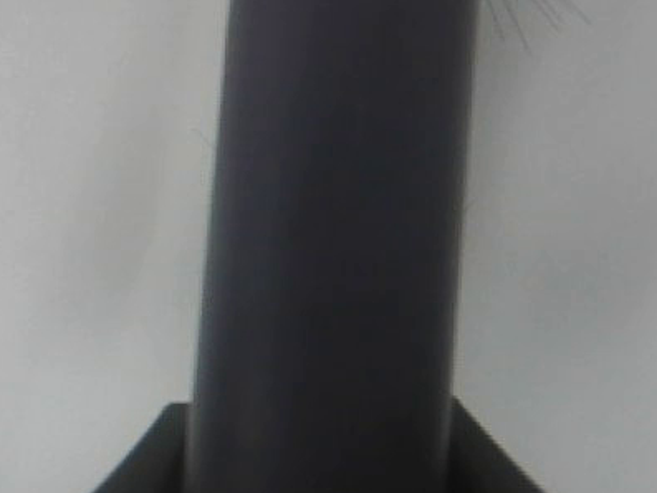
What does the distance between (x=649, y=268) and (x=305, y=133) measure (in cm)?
18.4

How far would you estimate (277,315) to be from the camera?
8.5cm

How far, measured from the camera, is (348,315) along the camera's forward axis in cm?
8.5

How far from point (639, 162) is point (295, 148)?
0.175 meters

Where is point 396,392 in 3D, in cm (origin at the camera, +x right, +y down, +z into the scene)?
(0.7, 1.5, 8.7)

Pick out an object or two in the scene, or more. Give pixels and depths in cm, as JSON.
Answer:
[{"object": "grey brush handle", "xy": [340, 242], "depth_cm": 8.5}]

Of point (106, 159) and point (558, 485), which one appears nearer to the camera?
point (106, 159)

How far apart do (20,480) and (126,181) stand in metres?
0.086

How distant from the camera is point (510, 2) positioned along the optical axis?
22.0cm

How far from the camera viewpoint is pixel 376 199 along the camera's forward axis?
86 mm

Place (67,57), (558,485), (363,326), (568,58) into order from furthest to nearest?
(558,485), (568,58), (67,57), (363,326)

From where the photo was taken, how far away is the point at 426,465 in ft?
0.296

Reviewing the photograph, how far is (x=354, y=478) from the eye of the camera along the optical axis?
0.085 metres

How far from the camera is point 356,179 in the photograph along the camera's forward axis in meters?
0.086

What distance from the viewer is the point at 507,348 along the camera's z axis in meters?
0.239

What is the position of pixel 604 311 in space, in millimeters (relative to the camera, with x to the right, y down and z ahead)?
(80, 19, 243)

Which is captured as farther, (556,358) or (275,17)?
(556,358)

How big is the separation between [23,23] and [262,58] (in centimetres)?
13.3
